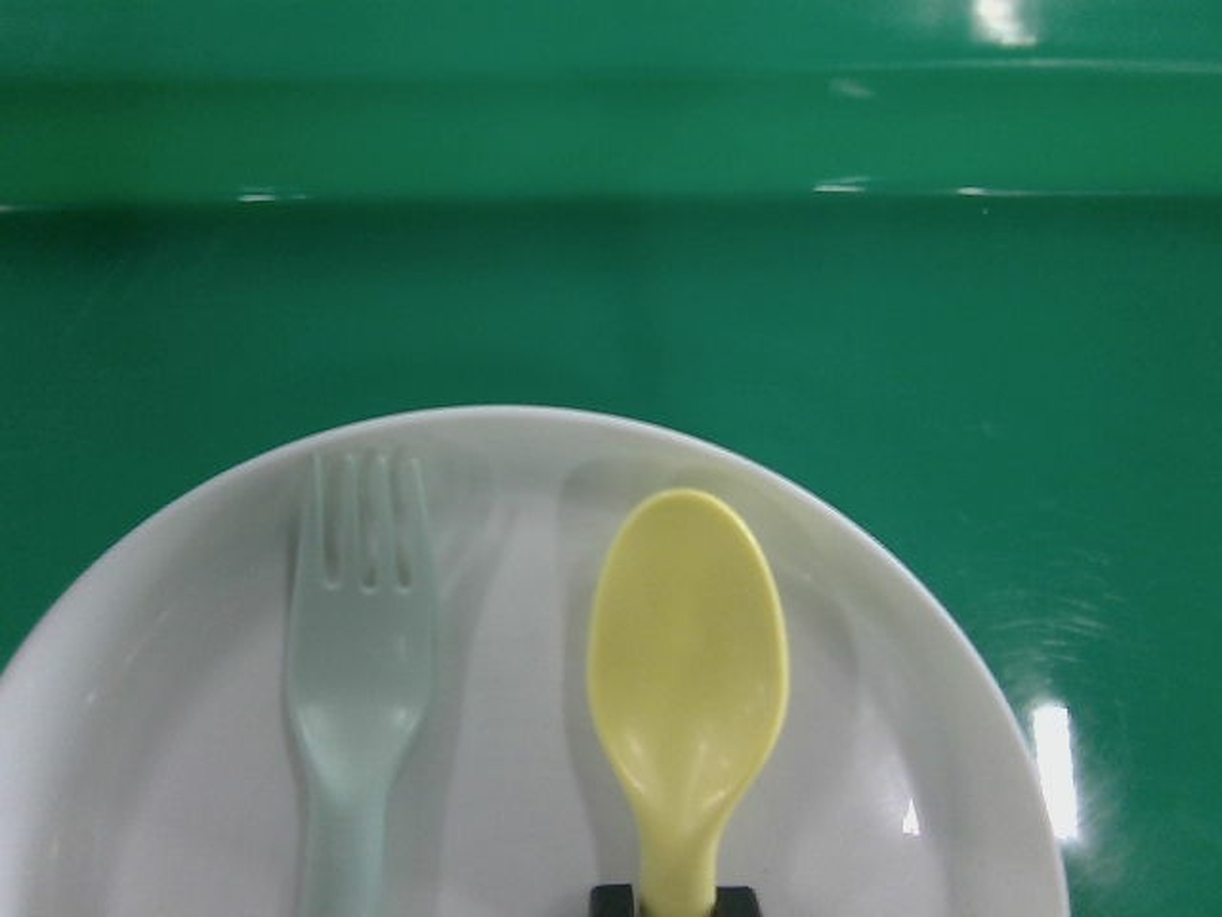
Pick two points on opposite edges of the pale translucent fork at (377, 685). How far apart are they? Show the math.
Physical span ≈ 2.5 cm
Opposite edges: (287, 681), (430, 688)
Apparent span = √((430 − 287)² + (688 − 681)²) = 143 px
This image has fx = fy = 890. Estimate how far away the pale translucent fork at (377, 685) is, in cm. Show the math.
Depth = focal length × physical span ÷ apparent span = 890 × 2.5 ÷ 143 = 15.6 cm
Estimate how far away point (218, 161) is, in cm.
14.5
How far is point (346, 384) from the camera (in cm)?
16.0
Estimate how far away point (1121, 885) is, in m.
0.168
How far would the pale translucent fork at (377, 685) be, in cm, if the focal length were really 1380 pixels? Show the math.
Depth = focal length × physical span ÷ apparent span = 1380 × 2.5 ÷ 143 = 24.1 cm
